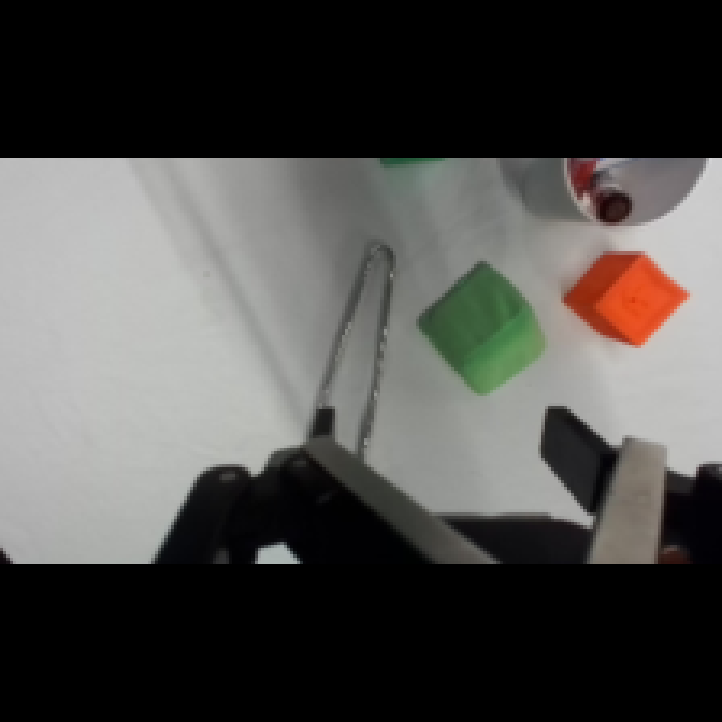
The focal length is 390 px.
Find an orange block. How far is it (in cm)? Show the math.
Location: (626, 298)
Endpoints: (592, 267), (659, 328)
Apparent size = √((659 − 592)² + (328 − 267)²) = 91 px
Physical size ≈ 7.6 cm
Distance from the camera = focal length × physical size / apparent size = 390 × 7.6 / 91 = 32.6 cm
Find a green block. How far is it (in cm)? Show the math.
Location: (488, 333)
Endpoints: (453, 292), (521, 369)
Apparent size = √((521 − 453)² + (369 − 292)²) = 103 px
Physical size ≈ 9.7 cm
Distance from the camera = focal length × physical size / apparent size = 390 × 9.7 / 103 = 36.7 cm
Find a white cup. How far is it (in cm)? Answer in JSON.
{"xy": [659, 185], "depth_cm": 28.2}
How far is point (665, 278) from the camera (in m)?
0.325
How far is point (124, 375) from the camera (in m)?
0.390
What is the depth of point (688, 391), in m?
0.398
